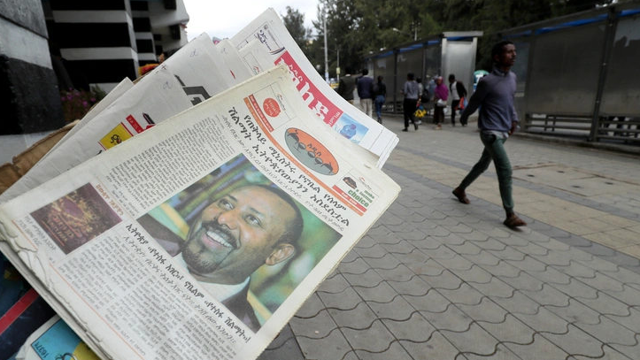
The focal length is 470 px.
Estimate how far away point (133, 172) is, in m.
1.14
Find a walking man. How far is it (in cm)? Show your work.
Position in the image: (495, 127)
Opposite edges: (498, 42), (505, 225)
Size in pixels = √((505 − 498)² + (225 − 42)²) = 183 px
Real size ≈ 170.0 cm
Distance = focal length × real size ÷ size in pixels = 470 × 170.0 ÷ 183 = 436.6 cm
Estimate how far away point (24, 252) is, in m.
0.97
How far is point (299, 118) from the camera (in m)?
1.42
